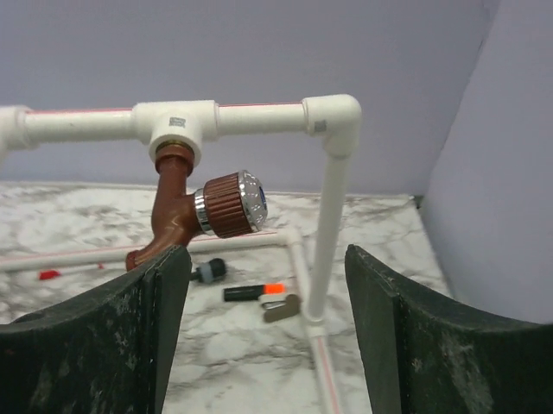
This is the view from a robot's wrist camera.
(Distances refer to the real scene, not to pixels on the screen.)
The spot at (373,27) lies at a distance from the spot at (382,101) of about 139 millimetres.
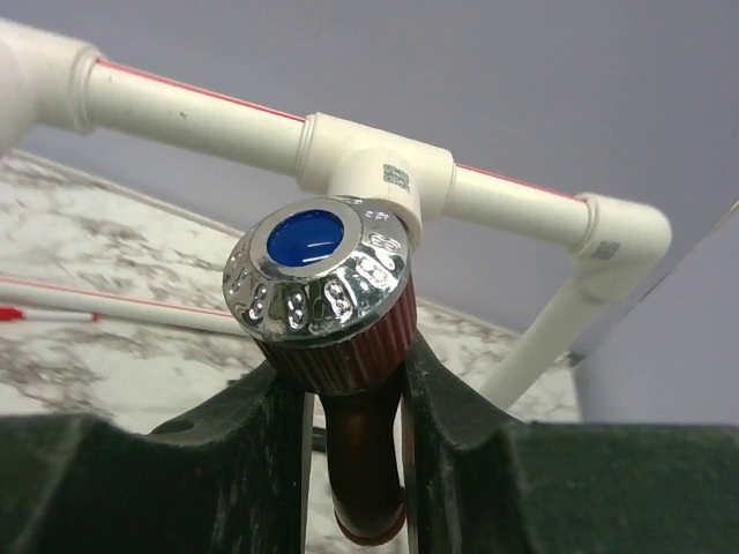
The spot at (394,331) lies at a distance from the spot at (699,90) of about 549 millimetres.
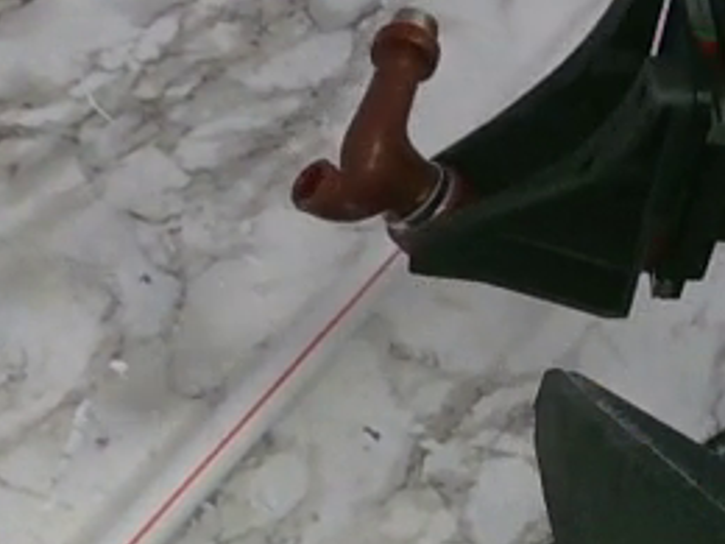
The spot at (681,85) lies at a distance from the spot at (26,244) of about 313 millimetres.
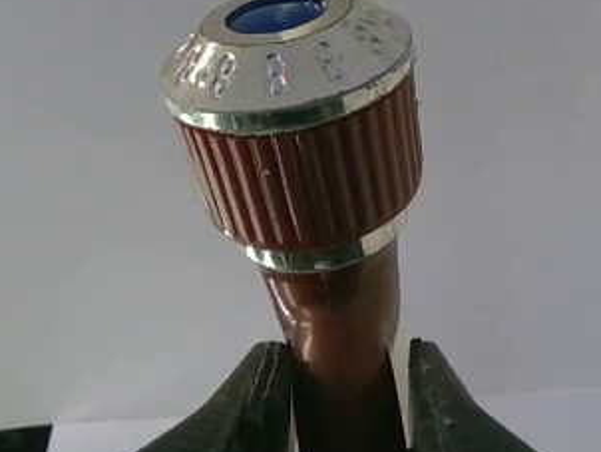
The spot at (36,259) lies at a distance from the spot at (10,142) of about 162 millimetres.
